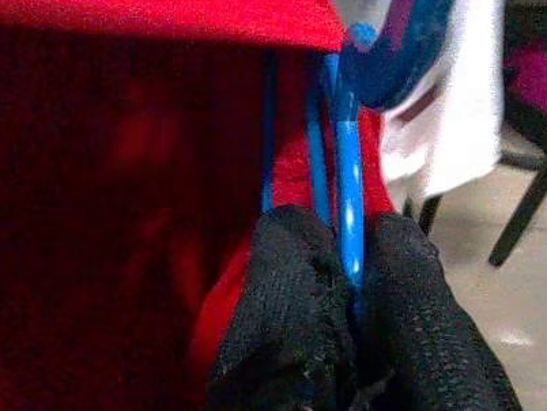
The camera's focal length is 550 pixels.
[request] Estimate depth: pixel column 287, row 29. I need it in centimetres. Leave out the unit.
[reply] 10.4
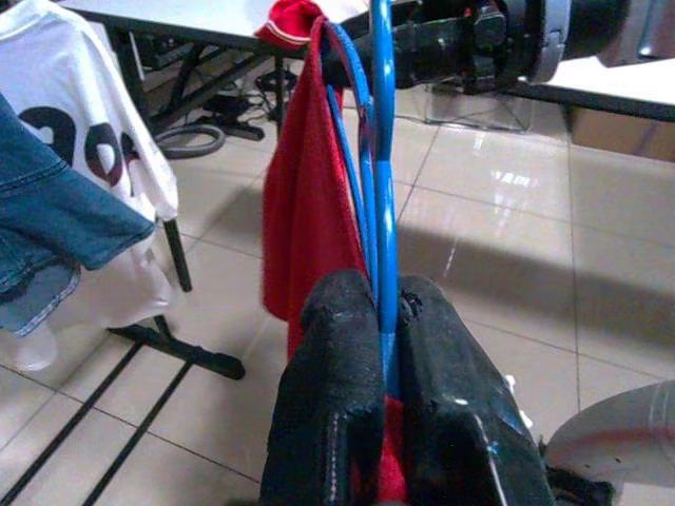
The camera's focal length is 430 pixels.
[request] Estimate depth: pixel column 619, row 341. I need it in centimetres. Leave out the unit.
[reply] 100.4
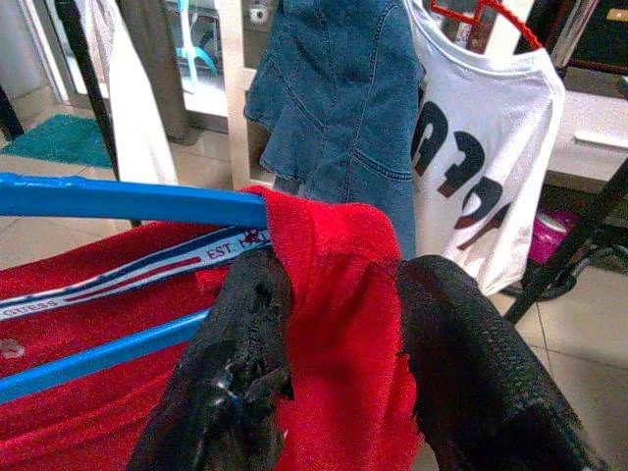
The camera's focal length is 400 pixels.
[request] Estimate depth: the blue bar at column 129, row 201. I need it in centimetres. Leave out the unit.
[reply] 9.8
